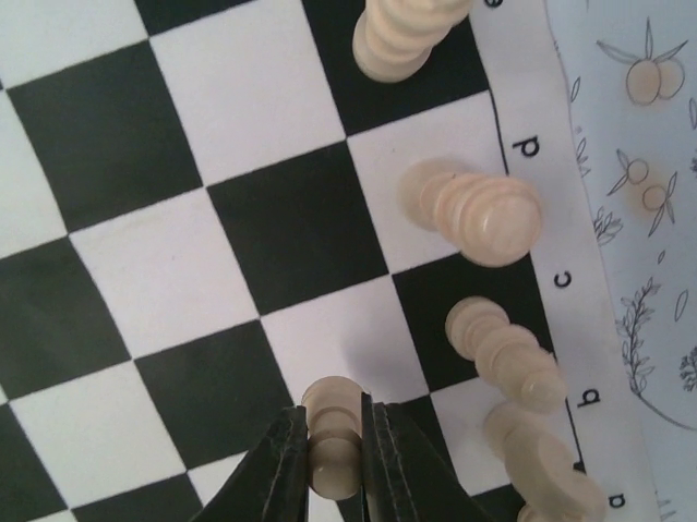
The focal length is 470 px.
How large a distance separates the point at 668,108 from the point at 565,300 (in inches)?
2.20

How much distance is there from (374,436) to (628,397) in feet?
0.323

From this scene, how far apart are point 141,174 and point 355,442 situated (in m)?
0.082

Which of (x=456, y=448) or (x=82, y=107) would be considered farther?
(x=456, y=448)

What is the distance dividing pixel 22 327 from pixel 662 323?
0.178 metres

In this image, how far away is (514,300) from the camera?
13.0 centimetres

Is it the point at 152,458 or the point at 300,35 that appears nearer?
the point at 300,35

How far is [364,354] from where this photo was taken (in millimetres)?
130

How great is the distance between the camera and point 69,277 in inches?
4.70

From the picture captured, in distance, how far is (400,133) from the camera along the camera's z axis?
118 millimetres

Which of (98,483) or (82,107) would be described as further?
(98,483)

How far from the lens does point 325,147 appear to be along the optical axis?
117 mm

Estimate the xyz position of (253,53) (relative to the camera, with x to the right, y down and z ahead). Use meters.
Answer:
(-0.023, -0.050, 0.112)

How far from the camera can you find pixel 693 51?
0.396 feet

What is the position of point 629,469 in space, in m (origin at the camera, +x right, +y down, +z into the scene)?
(0.085, 0.063, 0.143)

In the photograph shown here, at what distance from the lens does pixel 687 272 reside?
13.3 centimetres

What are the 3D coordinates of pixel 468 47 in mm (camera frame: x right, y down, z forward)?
(29, -52, 115)

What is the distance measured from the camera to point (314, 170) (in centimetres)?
11.8

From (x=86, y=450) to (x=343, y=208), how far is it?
100mm

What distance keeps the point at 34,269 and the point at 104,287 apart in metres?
0.018

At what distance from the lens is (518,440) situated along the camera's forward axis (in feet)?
0.396
